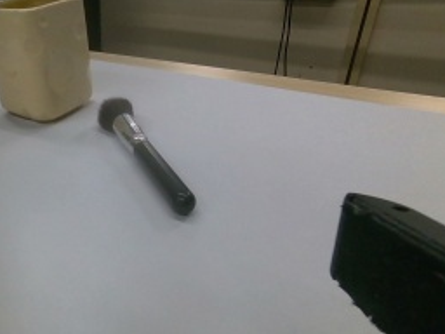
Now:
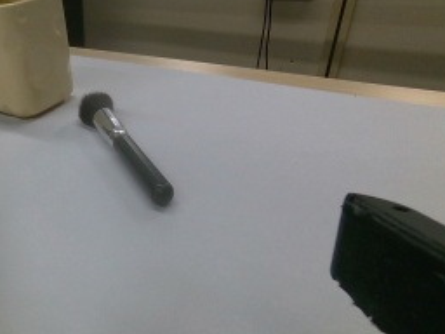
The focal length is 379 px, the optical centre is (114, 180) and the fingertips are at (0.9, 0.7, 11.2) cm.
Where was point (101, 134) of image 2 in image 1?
[121, 140]
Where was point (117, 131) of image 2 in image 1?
[137, 138]
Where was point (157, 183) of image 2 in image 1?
[178, 192]
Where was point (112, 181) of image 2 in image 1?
[131, 188]
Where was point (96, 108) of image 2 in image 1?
[116, 114]
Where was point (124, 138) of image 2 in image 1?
[144, 145]
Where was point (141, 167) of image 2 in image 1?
[162, 175]
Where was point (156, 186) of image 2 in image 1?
[178, 195]
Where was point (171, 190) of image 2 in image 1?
[193, 199]
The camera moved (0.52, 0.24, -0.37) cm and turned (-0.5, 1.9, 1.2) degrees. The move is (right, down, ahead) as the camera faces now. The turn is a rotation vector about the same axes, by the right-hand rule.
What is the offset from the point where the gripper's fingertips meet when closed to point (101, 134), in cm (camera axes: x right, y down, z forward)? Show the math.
Same point in image 1: (121, 140)
Lens distortion: small
Corrected for the turn = (121, 140) rotated by (0.5, -1.9, -1.2) degrees = (108, 137)
Shift in x = 108 − 101 = 7 px, too small to triangulate
Depth by eye ≈ 33.3 cm
Right of the camera = (x − centre x) × depth / focal length = (101 − 114) × 33.3 / 379 = -1.1 cm
Down from the camera = (y − centre y) × depth / focal length = (134 − 180) × 33.3 / 379 = -4.0 cm
From the fingertips = (right, down, depth) − fingertips = (-1.1, -4.0, 33.3) − (0.9, 0.7, 11.2) = (-2.0, -4.7, 22.1) cm
Between the fingers? no
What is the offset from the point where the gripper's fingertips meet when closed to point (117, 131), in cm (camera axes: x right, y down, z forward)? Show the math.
Same point in image 1: (137, 138)
Lens distortion: small
Corrected for the turn = (137, 138) rotated by (0.5, -1.9, -1.2) degrees = (124, 134)
Shift in x = 124 − 117 = 7 px, too small to triangulate
Depth by eye ≈ 31.0 cm
Right of the camera = (x − centre x) × depth / focal length = (117 − 114) × 31.0 / 379 = 0.2 cm
Down from the camera = (y − centre y) × depth / focal length = (131 − 180) × 31.0 / 379 = -4.0 cm
From the fingertips = (right, down, depth) − fingertips = (0.2, -4.0, 31.0) − (0.9, 0.7, 11.2) = (-0.7, -4.7, 19.8) cm
Between the fingers? no
